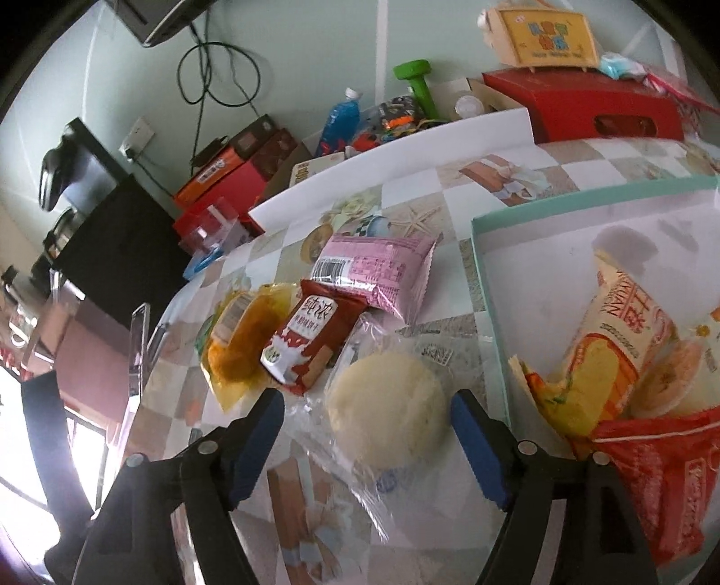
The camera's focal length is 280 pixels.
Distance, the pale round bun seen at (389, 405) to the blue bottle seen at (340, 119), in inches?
21.1 in
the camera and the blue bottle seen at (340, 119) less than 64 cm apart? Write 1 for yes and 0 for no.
1
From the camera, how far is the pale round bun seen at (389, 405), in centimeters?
11.9 cm
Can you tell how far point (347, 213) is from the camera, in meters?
0.275 m
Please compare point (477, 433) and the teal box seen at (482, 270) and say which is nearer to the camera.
point (477, 433)
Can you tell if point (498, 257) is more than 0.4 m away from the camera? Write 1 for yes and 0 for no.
0
